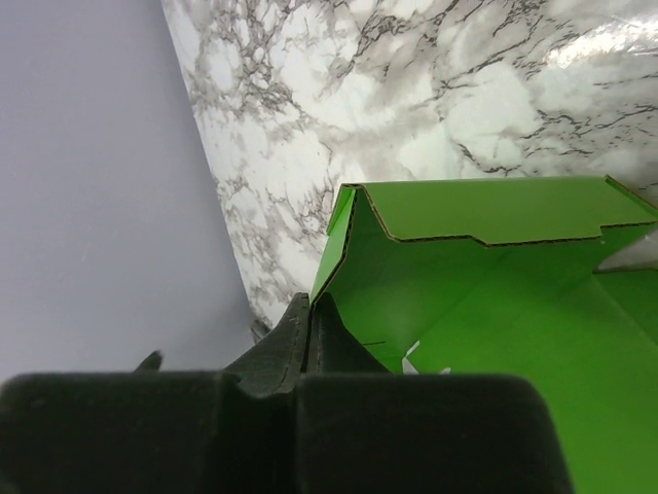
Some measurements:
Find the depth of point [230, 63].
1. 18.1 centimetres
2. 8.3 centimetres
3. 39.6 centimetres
3
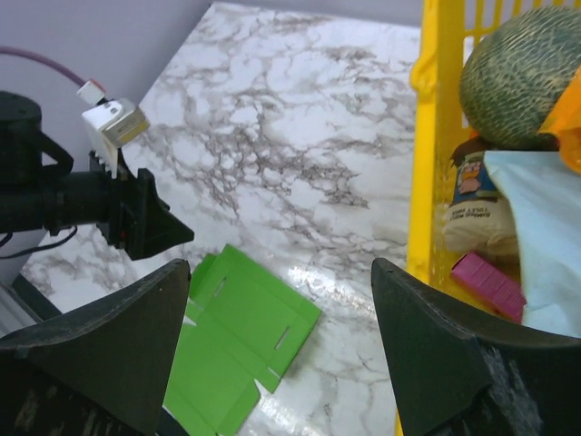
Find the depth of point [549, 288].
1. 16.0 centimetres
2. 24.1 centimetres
2
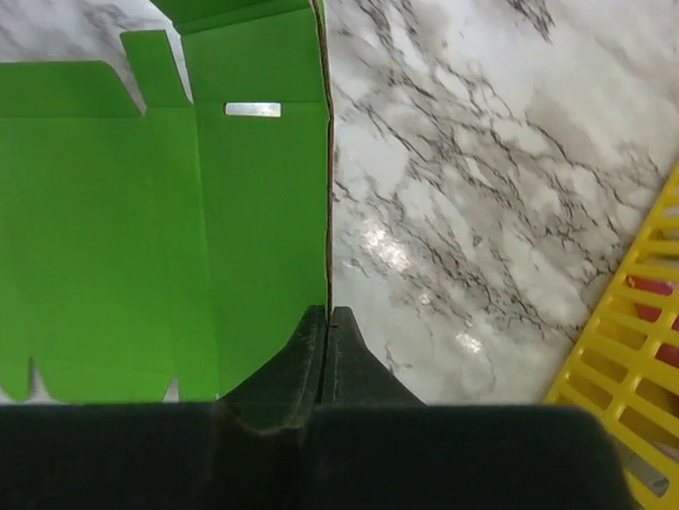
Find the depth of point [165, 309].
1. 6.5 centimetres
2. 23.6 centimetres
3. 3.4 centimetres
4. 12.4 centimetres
2
